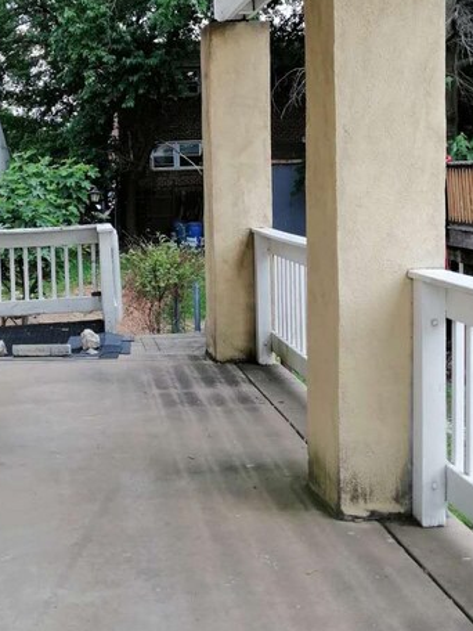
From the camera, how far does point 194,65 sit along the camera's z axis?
55.8 ft

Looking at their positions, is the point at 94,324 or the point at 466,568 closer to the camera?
the point at 466,568

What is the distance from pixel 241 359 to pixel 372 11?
338 cm

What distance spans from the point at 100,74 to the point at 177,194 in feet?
11.6

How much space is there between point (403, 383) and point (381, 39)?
131cm

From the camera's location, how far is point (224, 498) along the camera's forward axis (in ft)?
11.3

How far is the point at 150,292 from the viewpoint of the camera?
8487mm

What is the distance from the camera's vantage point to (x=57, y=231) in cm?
719

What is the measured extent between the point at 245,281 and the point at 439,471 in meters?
2.98

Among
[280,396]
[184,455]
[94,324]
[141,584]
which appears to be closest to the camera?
[141,584]

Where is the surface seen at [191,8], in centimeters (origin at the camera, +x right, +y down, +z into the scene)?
(-89, -611, 1578)

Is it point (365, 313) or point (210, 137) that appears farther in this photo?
point (210, 137)

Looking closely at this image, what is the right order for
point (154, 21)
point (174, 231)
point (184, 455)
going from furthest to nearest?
point (174, 231)
point (154, 21)
point (184, 455)

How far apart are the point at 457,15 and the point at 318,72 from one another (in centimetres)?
1283

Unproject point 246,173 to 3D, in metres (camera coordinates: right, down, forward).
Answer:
(0.07, -1.03, 5.86)

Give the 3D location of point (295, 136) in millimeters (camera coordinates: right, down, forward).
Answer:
(1392, -4253, 19196)

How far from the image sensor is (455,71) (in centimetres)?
1482

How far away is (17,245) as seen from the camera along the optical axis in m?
7.14

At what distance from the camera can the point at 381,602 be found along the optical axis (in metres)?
2.64

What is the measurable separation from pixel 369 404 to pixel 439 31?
1.44 m

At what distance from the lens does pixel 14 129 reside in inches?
764

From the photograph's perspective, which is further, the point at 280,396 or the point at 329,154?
the point at 280,396

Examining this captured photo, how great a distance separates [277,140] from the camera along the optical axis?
62.9 feet
